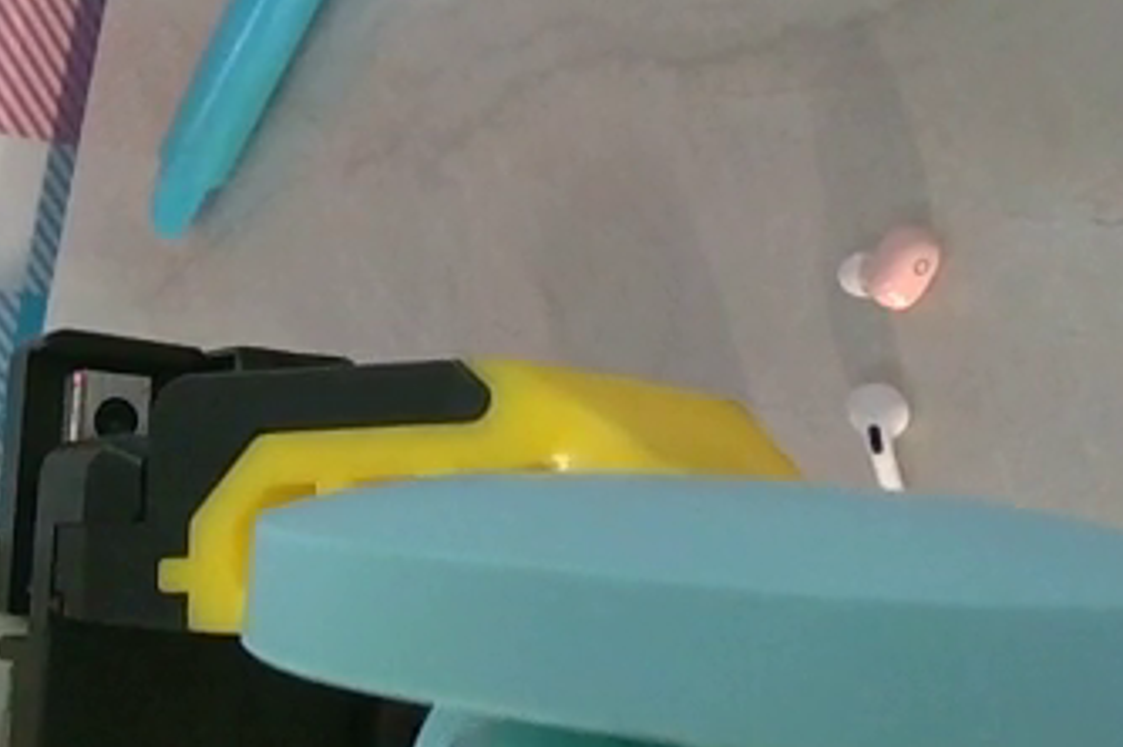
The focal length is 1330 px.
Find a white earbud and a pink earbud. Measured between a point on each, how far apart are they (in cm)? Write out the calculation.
White earbud: at (875, 405), depth ~ 34.9 cm
Pink earbud: at (889, 277), depth ~ 34.1 cm
Gap in the image plane ~ 3.3 cm
Depth gap = 34.9 - 34.1 = 0.8 cm
Straight-line distance = sqrt(gap in the image plane**2 + depth gap**2) = sqrt(3.3**2 + 0.8**2) = 3.4 cm
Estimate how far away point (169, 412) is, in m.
0.134
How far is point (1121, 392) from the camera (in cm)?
30.8
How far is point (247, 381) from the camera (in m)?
0.129
